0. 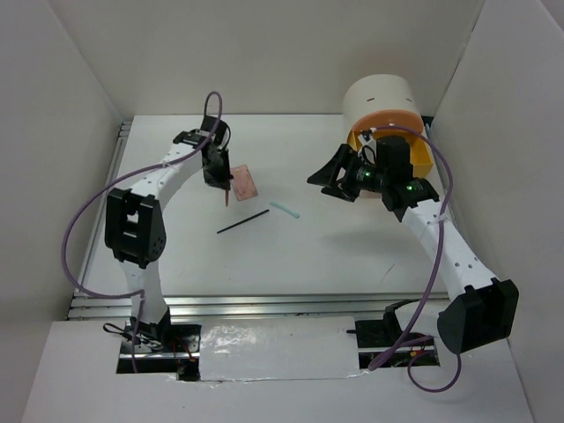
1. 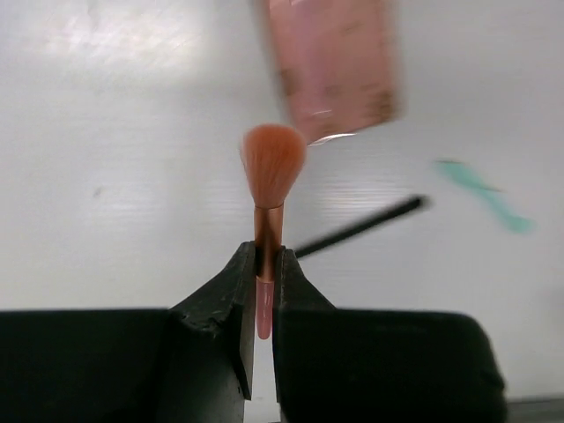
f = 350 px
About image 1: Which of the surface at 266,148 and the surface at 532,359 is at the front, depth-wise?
The surface at 266,148

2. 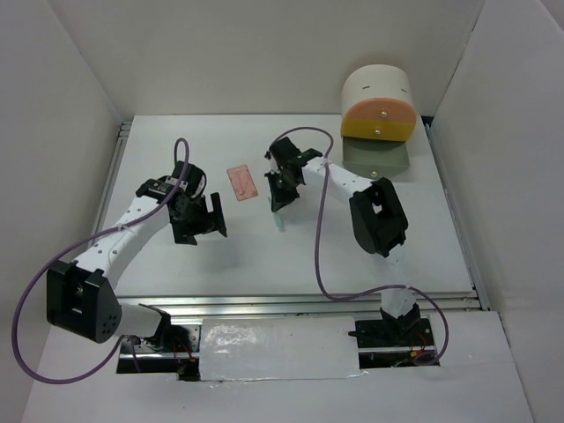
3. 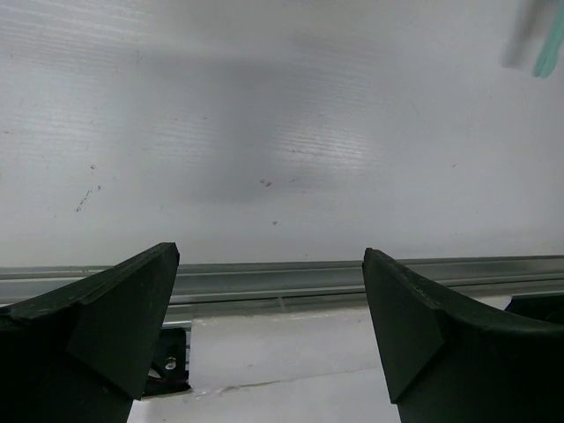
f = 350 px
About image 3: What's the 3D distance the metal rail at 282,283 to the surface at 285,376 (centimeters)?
16.5 centimetres

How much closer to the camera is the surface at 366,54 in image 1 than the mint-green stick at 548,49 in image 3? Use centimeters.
5.0 centimetres

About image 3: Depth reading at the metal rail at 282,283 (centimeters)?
34.9 centimetres

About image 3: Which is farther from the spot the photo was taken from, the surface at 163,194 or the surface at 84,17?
The surface at 163,194

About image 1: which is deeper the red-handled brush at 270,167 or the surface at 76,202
The surface at 76,202

